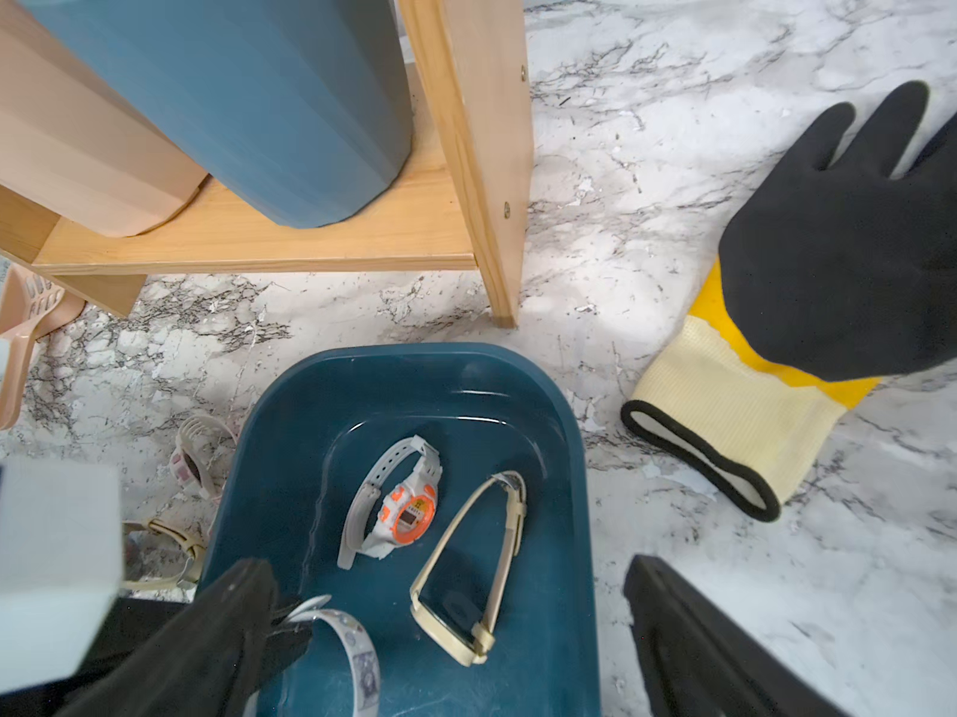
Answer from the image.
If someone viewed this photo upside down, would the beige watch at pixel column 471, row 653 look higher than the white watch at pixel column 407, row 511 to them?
Yes
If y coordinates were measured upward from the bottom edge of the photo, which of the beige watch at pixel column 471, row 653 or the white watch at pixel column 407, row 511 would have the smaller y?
The beige watch
